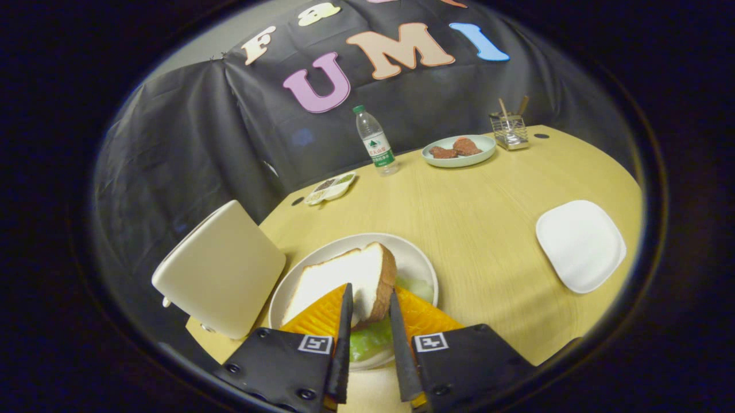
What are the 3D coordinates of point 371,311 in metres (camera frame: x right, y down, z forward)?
(-0.001, 0.080, 0.118)

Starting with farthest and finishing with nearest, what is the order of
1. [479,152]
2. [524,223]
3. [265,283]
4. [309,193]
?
1. [309,193]
2. [479,152]
3. [265,283]
4. [524,223]

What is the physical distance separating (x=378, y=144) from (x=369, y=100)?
38.9 centimetres

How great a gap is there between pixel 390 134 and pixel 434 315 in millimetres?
824

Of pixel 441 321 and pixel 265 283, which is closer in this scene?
pixel 441 321

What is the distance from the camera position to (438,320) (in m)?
0.09

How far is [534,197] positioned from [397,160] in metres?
0.51

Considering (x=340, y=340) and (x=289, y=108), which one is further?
(x=289, y=108)

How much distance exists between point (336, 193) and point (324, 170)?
439mm

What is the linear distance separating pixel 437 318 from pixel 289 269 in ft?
1.05

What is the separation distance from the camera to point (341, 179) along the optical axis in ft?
2.16

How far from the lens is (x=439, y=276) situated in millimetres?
206

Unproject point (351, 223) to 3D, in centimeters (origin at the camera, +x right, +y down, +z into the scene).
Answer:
(-4.6, 2.3, 39.8)

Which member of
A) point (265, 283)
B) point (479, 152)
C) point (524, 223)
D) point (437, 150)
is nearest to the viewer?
point (524, 223)

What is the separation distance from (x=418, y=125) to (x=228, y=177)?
3.063ft

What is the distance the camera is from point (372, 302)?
123mm

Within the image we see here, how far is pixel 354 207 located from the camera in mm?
458

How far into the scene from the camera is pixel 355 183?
0.60m

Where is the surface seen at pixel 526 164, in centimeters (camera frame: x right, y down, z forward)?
(36.5, -13.5, 32.2)

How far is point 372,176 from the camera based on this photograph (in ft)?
1.96

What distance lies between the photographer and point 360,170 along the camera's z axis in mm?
718

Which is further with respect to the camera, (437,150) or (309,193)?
(309,193)

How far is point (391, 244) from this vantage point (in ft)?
0.82
